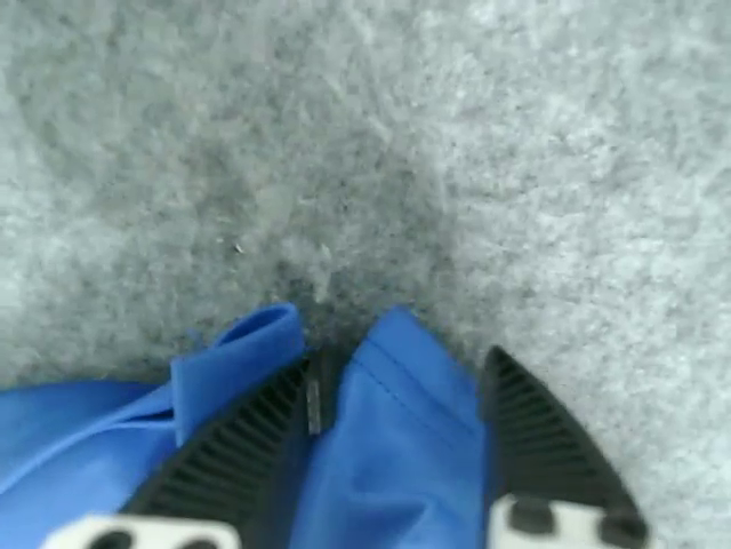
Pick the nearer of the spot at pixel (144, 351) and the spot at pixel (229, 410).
The spot at pixel (229, 410)
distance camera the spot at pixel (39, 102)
4.4 in
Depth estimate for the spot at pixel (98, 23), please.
4.2 in
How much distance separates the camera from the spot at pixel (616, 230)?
5.1 in
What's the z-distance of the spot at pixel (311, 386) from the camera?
4.7 in
